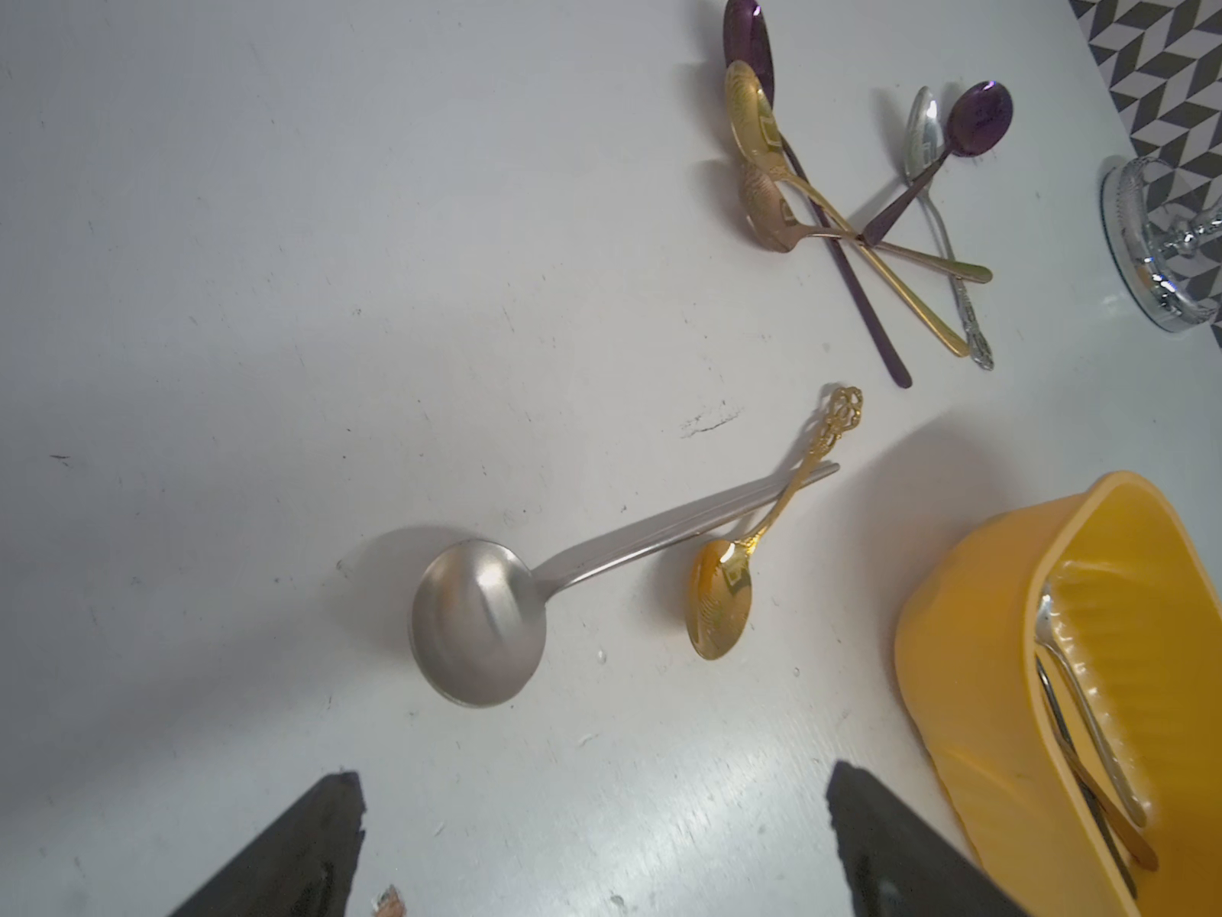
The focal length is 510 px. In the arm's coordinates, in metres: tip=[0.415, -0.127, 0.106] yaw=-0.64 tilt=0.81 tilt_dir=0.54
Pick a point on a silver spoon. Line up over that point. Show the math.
Silver spoon: at (476, 625)
Where the gripper would land: (465, 711)
Offset right in the picture ≈ 0.002 m
Offset up in the picture ≈ 0.026 m
Picture right, in the arm's axes = (cos(yaw), sin(yaw)) = (cos(-0.64), sin(-0.64)) = (0.802, -0.597)
Picture up, in the arm's axes = (-sin(yaw), cos(yaw)) = (0.597, 0.802)
Move = offset right × picture right + offset up × picture up = 0.002 × (0.802, -0.597) + 0.026 × (0.597, 0.802) = (0.017, 0.020) m
New position = tip + move = (0.415, -0.127) + (0.017, 0.020) = (0.432, -0.107) m
Length of the move = √(0.017² + 0.020²) = 0.026 m
Lined up to begin with (within 0.02 m)? 0.026 ≥ 0.02, so no
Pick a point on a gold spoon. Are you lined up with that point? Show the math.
Gold spoon: at (721, 590)
Where the gripper would land: (465, 711)
Offset right in the picture ≈ 0.101 m
Offset up in the picture ≈ 0.040 m
Picture right, in the arm's axes = (cos(yaw), sin(yaw)) = (cos(-0.64), sin(-0.64)) = (0.802, -0.597)
Picture up, in the arm's axes = (-sin(yaw), cos(yaw)) = (0.597, 0.802)
Move = offset right × picture right + offset up × picture up = 0.101 × (0.802, -0.597) + 0.040 × (0.597, 0.802) = (0.105, -0.028) m
New position = tip + move = (0.415, -0.127) + (0.105, -0.028) = (0.520, -0.155) m
Length of the move = √(0.105² + (-0.028)²) = 0.109 m
Lined up (within 0.02 m)? 0.109 ≥ 0.02, so no
